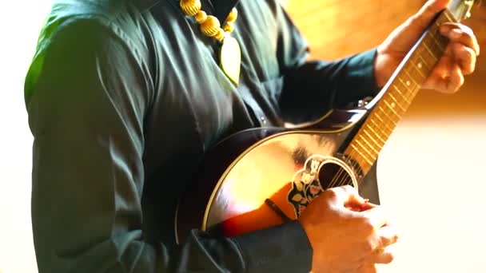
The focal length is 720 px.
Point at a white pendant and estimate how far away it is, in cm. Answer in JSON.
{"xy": [231, 58], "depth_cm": 97.5}
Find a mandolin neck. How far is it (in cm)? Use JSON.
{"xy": [397, 94], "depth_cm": 106.2}
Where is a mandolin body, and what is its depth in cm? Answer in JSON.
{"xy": [268, 175], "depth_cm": 91.1}
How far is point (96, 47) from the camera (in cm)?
77.5
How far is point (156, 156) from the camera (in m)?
0.89
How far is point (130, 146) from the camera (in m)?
0.80
